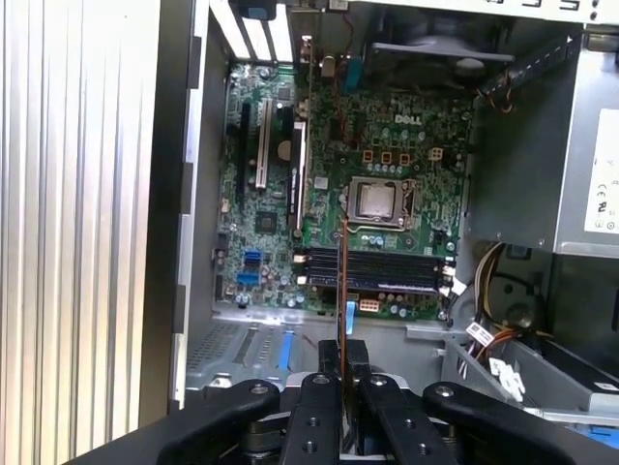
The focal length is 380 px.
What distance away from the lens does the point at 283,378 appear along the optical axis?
11.12 inches

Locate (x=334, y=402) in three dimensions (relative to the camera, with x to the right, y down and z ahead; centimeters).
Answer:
(0.7, 4.6, 10.6)

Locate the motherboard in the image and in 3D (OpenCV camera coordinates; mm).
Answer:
[387,174], at (78, -62, 385)

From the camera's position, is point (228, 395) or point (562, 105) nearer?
point (228, 395)

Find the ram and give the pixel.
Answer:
(343, 281)

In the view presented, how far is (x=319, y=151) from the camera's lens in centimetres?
38.4

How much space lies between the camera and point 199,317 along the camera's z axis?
35.6 centimetres

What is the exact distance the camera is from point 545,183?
0.264 m

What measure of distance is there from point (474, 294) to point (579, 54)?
0.242 meters

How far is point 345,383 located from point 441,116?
31.8 centimetres

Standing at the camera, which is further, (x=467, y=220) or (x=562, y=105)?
(x=467, y=220)

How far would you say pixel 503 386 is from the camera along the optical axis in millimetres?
283

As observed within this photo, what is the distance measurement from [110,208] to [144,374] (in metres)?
0.225

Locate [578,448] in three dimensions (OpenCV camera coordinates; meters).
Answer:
(0.057, 0.045, 0.081)

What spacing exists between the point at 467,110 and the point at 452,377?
10.47 inches

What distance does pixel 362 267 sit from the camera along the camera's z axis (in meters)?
0.385

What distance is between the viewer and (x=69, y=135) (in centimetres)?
39.7

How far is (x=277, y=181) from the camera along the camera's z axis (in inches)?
15.15

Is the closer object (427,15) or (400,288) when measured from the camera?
(427,15)
